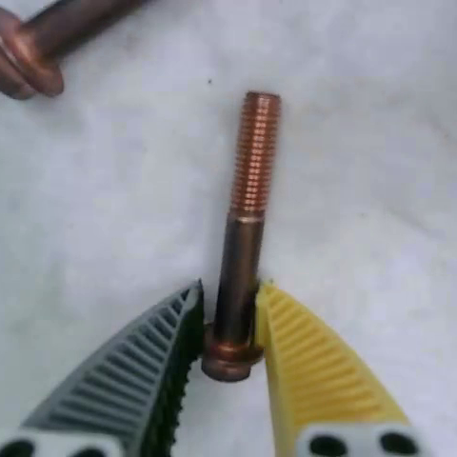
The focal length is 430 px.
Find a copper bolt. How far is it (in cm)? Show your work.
Location: (244, 228)
Edge pixels: (229, 381), (259, 92)
Apparent size = √((259 − 229)² + (381 − 92)²) = 291 px
Physical size ≈ 7.2 cm
Distance = focal length × physical size / apparent size = 430 × 7.2 / 291 = 10.6 cm
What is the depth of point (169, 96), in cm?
9.9
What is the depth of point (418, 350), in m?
0.125
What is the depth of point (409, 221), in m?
0.109
